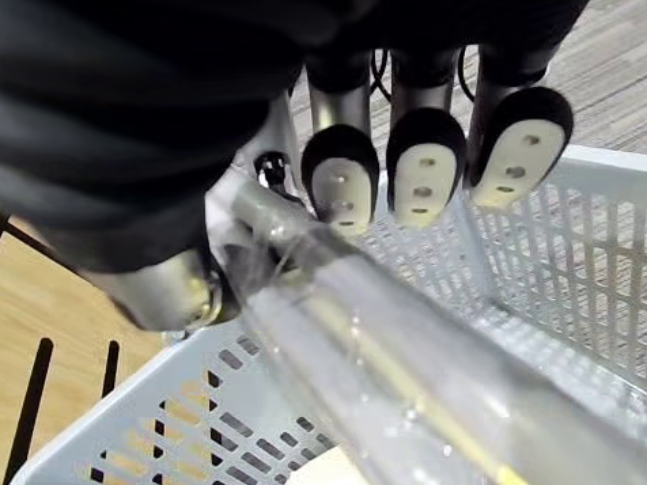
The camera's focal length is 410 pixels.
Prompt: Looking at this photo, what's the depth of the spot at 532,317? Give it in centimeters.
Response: about 35.4cm

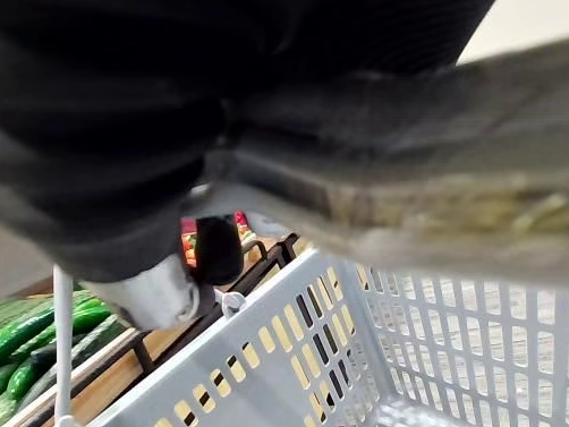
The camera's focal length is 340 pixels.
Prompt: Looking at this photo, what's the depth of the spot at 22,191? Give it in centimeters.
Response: about 6.0cm

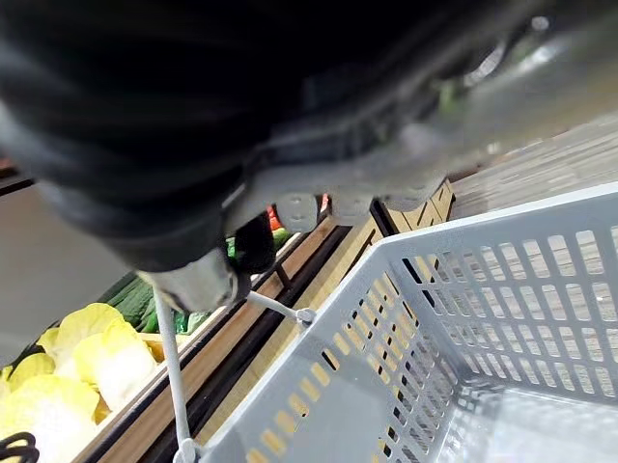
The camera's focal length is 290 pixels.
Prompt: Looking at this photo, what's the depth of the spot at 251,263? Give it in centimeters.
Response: about 10.8cm

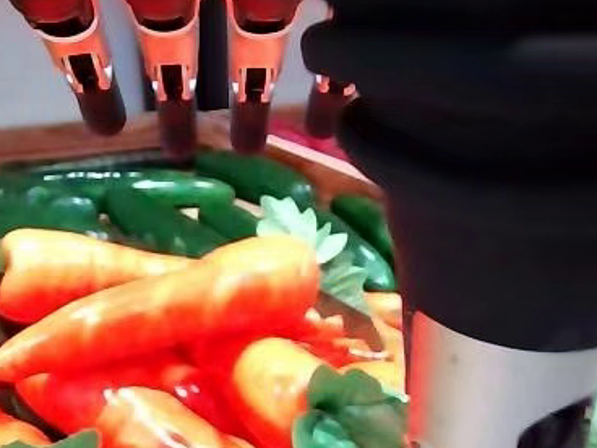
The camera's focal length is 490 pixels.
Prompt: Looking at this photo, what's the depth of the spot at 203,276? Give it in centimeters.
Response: about 20.3cm

